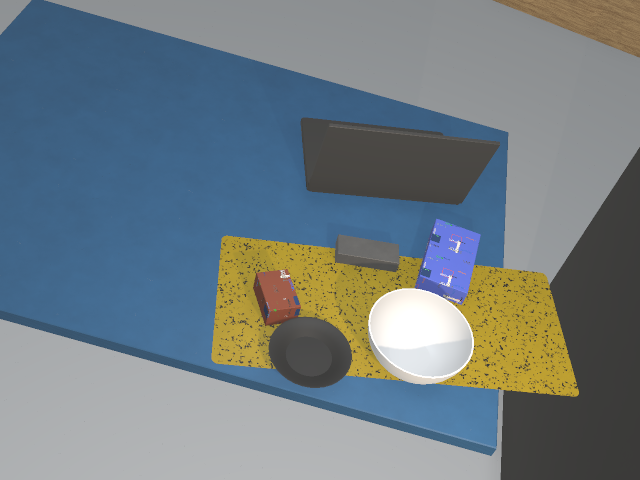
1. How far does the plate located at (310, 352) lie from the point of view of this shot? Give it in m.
Close to 1.4 m.
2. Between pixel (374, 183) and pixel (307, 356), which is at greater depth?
Pixel (374, 183) is further away.
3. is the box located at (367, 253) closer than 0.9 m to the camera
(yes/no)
no
